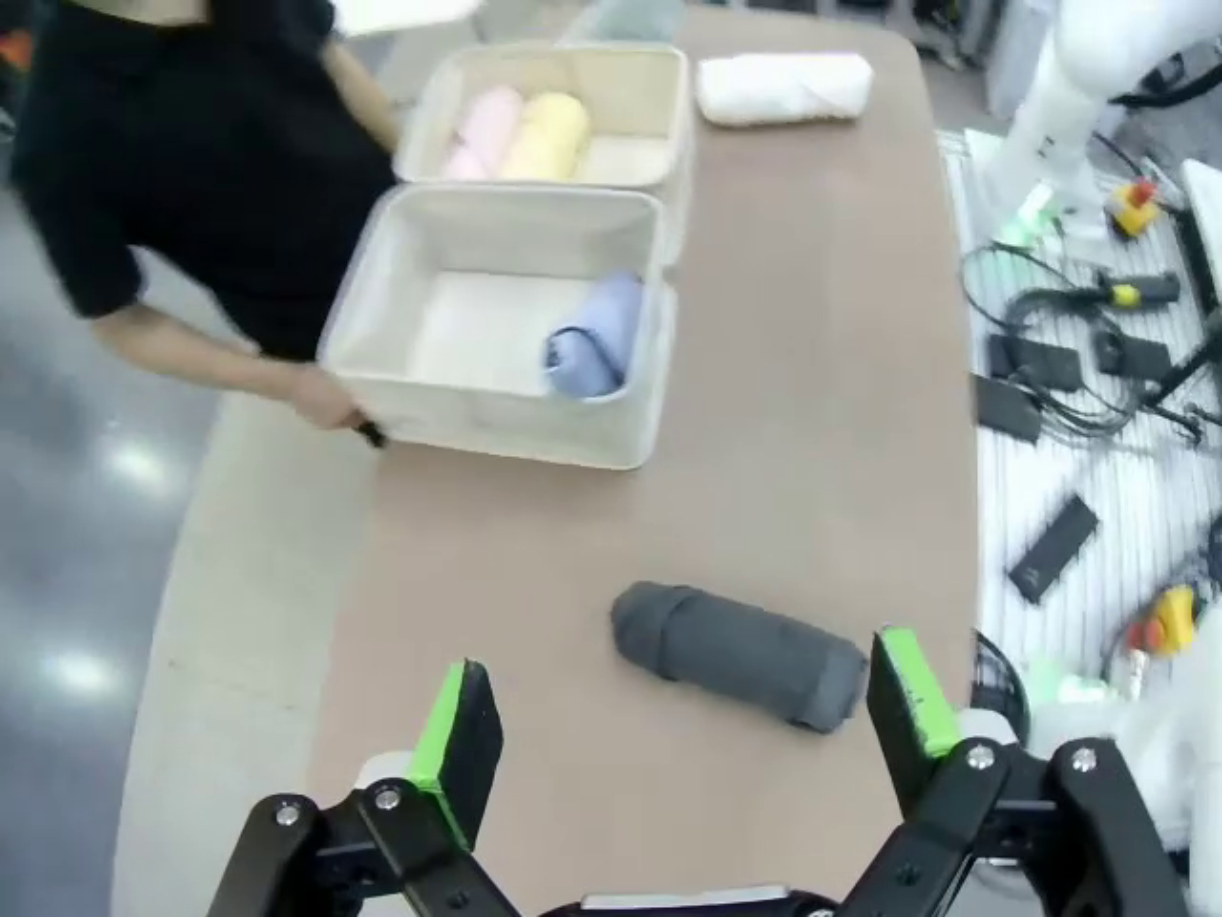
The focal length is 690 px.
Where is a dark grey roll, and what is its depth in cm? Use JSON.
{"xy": [737, 658], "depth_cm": 51.5}
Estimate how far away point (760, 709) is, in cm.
56.4
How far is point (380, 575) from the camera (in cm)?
64.1
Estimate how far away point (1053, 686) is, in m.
0.643
